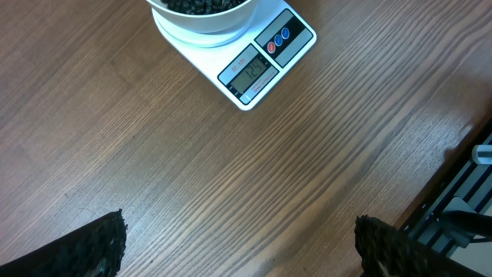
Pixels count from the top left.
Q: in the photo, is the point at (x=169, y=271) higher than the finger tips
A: No.
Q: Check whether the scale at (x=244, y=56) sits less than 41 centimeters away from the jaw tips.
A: Yes.
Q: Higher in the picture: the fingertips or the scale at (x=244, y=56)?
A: The scale at (x=244, y=56).
